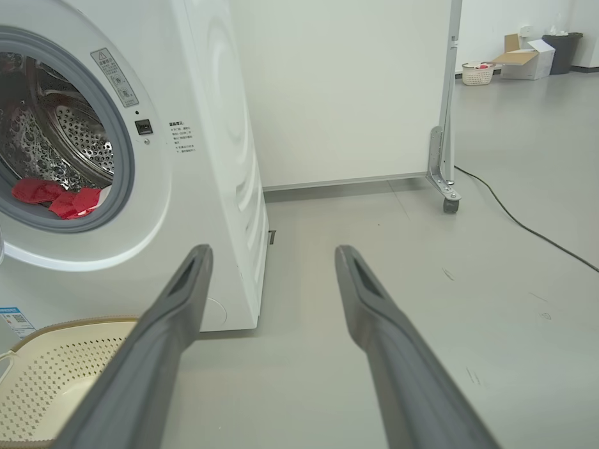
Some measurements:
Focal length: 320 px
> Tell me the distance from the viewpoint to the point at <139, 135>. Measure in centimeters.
I'd say 41.6 centimeters.
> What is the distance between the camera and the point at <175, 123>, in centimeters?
That's 40.1 centimeters.
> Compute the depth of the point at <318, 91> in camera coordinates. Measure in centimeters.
The camera is 95.2 centimeters from the point at <318, 91>.
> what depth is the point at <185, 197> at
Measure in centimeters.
Around 44.5 centimeters.
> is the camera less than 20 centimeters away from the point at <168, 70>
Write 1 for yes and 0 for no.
0
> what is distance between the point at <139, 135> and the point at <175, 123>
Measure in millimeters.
Roughly 60 millimeters.
